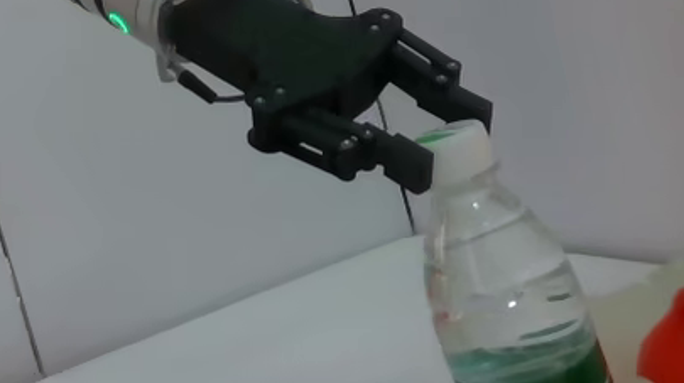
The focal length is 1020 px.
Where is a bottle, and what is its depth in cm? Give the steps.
Pixel: (521, 346)
Opposite edges: (439, 343), (582, 292)
Span in pixels = √((582 - 439)² + (343 - 292)²) = 152 px
Physical span ≈ 6.1 cm
Distance = focal length · physical span / span in pixels = 1020 · 6.1 / 152 = 40.9 cm
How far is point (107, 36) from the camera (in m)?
0.952
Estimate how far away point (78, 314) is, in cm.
94.5
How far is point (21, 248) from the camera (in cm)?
92.9
